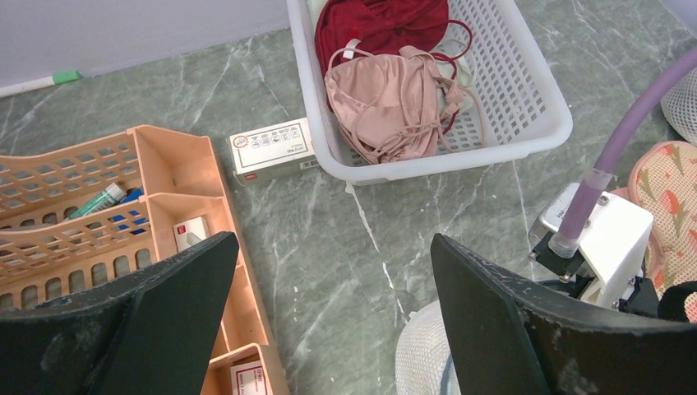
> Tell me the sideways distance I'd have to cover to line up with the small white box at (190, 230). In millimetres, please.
158 millimetres to the left.
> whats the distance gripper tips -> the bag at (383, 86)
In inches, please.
12.6 inches.
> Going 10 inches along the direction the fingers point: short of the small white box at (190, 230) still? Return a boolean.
False
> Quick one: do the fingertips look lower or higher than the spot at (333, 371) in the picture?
Higher.
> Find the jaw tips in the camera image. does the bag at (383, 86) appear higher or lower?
Higher.
